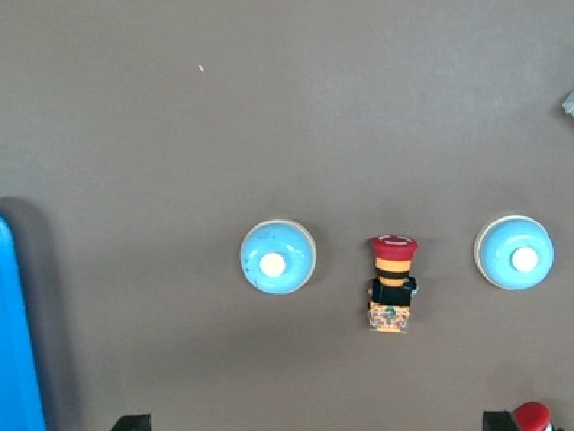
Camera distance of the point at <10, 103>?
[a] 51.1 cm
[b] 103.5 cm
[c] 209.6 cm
[a] 51.1 cm
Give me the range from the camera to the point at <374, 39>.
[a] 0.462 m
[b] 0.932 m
[a] 0.462 m
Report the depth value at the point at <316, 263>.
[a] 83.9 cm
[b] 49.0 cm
[b] 49.0 cm
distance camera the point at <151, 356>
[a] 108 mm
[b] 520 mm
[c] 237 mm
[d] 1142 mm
[b] 520 mm
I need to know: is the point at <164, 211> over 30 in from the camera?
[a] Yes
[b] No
[b] No
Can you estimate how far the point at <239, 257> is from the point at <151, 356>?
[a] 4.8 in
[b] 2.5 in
[a] 4.8 in
